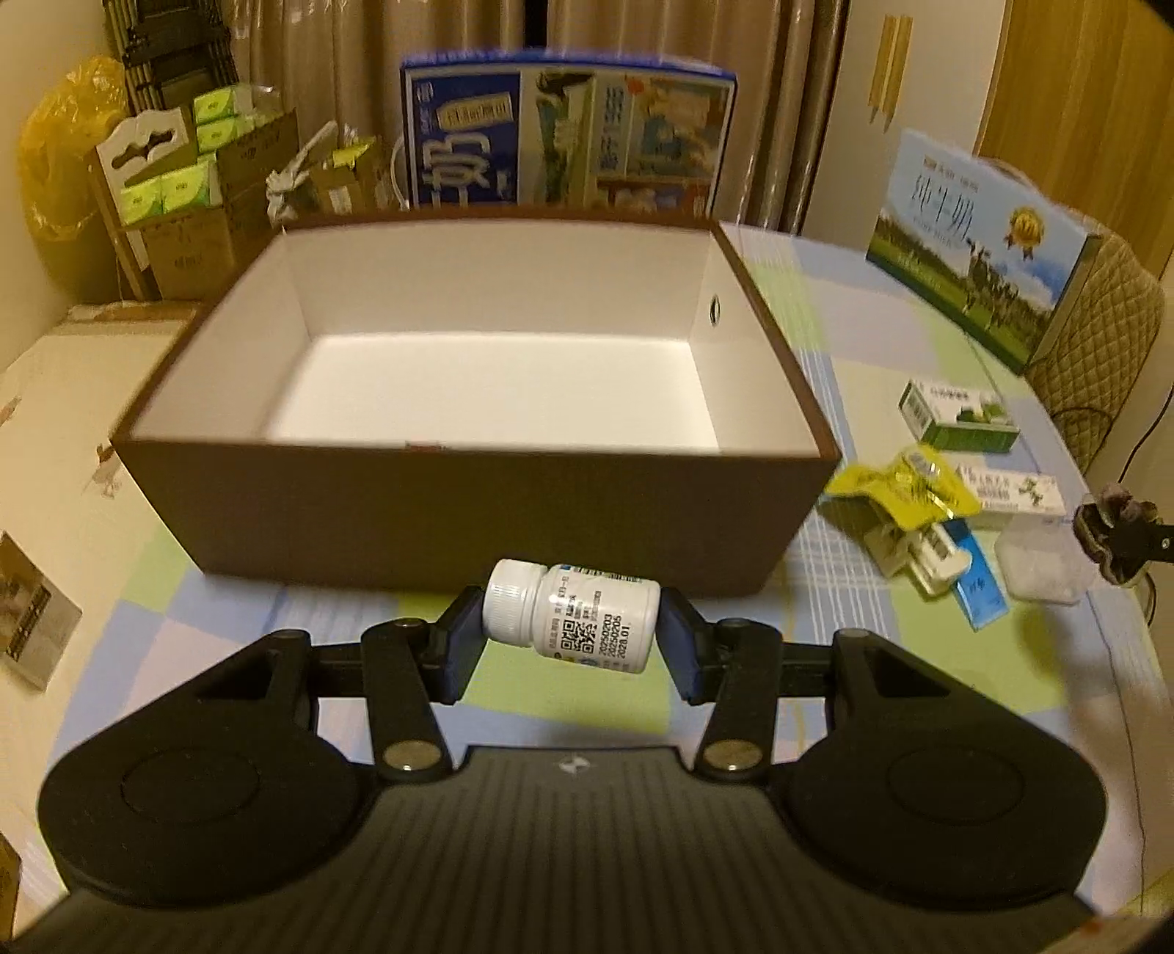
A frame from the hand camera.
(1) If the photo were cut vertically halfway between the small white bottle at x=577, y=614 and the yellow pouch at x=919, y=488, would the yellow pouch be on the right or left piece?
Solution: right
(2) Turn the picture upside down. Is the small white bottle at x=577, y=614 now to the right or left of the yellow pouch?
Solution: right
